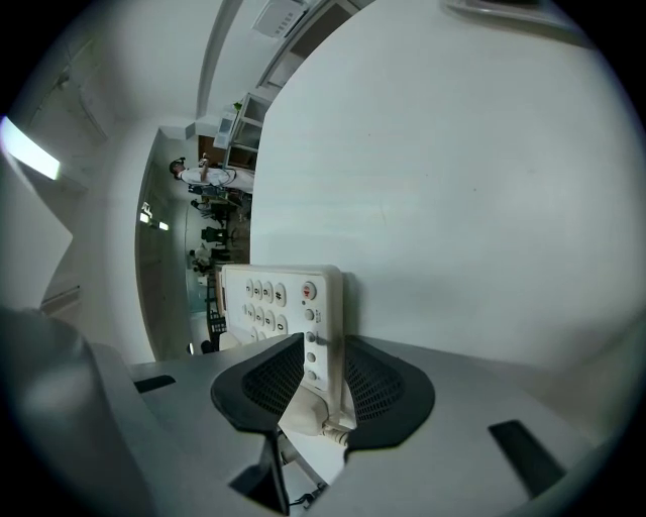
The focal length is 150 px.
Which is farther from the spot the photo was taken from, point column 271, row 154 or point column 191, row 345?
Point column 191, row 345

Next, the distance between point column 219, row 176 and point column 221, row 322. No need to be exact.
240 cm

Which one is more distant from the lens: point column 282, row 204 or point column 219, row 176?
Point column 219, row 176

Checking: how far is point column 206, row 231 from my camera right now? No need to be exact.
383 cm

